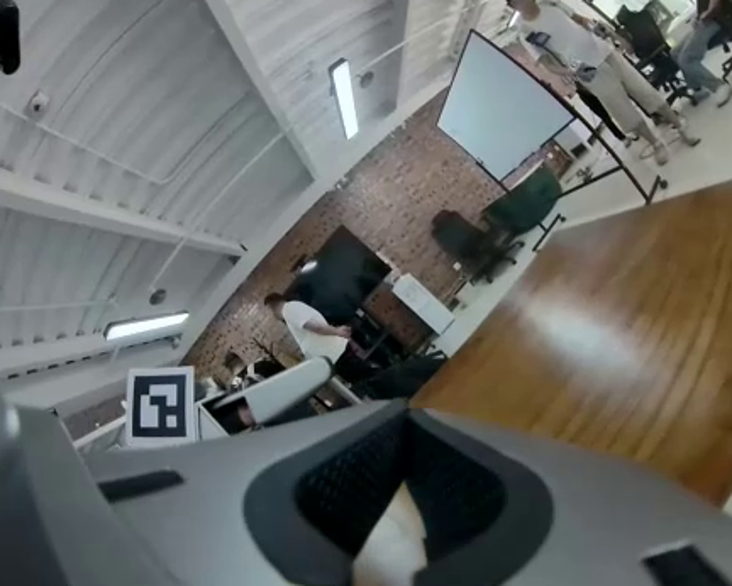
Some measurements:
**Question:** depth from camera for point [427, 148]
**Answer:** 3.45 m

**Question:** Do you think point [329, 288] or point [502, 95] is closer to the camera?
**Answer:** point [502, 95]

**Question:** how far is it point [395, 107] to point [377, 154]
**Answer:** 0.92 m

